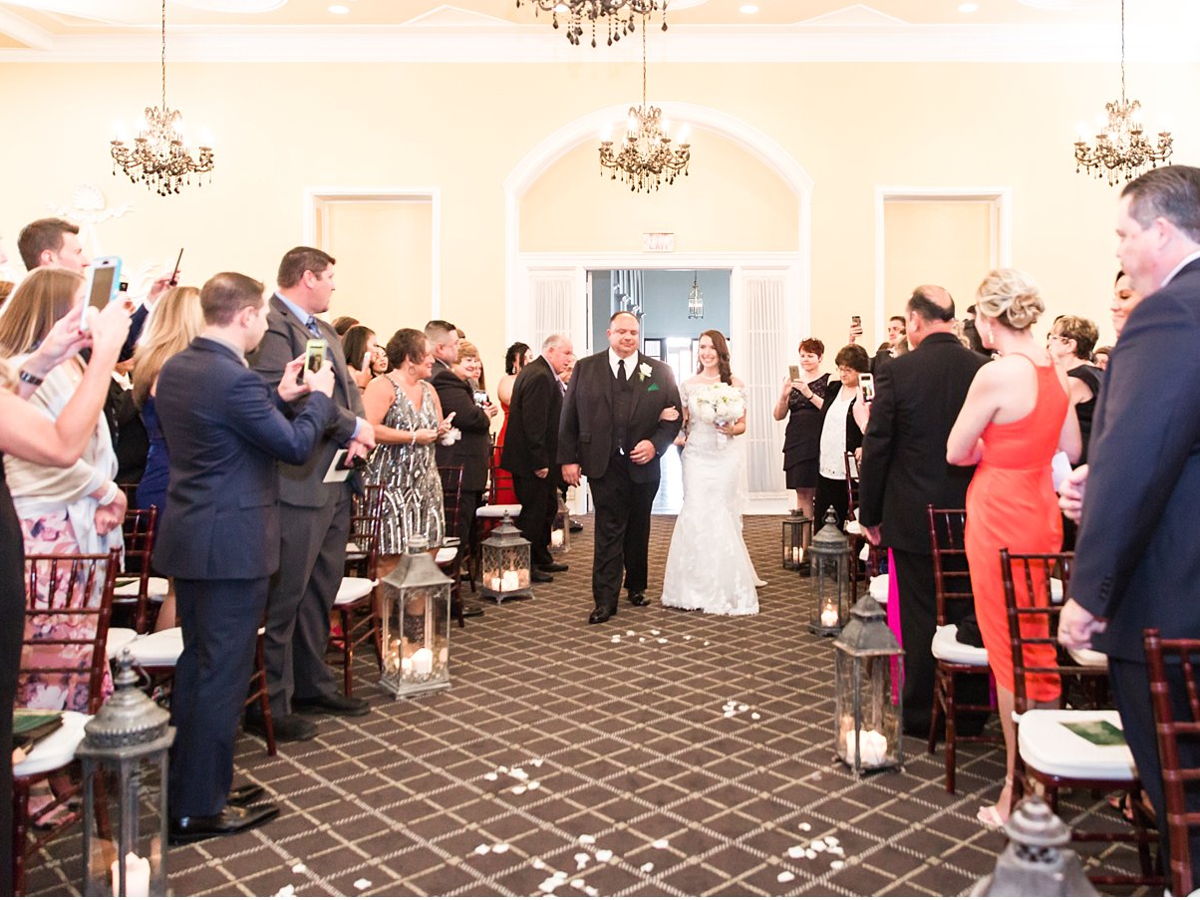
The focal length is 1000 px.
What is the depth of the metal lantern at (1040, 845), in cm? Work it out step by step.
Edges: (963, 894), (1100, 894)
Physical span ≈ 18.3 cm
Span in the image = 1100 − 963 = 137 px
Distance = focal length × physical span / span in the image = 1000 × 18.3 / 137 = 133.6 cm
